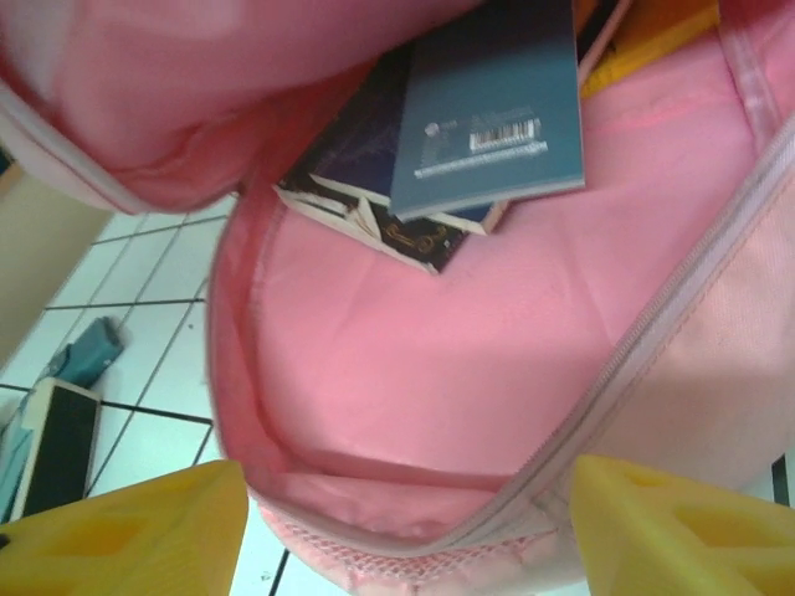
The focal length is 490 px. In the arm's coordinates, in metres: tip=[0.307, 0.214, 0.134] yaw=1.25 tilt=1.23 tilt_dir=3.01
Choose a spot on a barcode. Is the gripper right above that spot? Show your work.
Barcode: at (502, 135)
Where the gripper would land: (552, 578)
Offset right in the picture ≈ 0.029 m (as if seen from straight overhead; perspective puts the point's pixel left of the landing spot)
Offset up in the picture ≈ 0.170 m
Picture right, in the arm's axes = (cos(yaw), sin(yaw)) = (cos(1.25), sin(1.25)) = (0.315, 0.949)
Picture up, in the arm's axes = (-sin(yaw), cos(yaw)) = (-0.949, 0.315)
Move = offset right × picture right + offset up × picture up = 0.029 × (0.315, 0.949) + 0.170 × (-0.949, 0.315) = (-0.152, 0.081) m
Goal = tip + move = (0.307, 0.214) + (-0.152, 0.081) = (0.155, 0.295) m
Length of the move = √((-0.152)² + 0.081²) = 0.172 m
Lined up (within 0.02 m)? 0.172 ≥ 0.02, so no
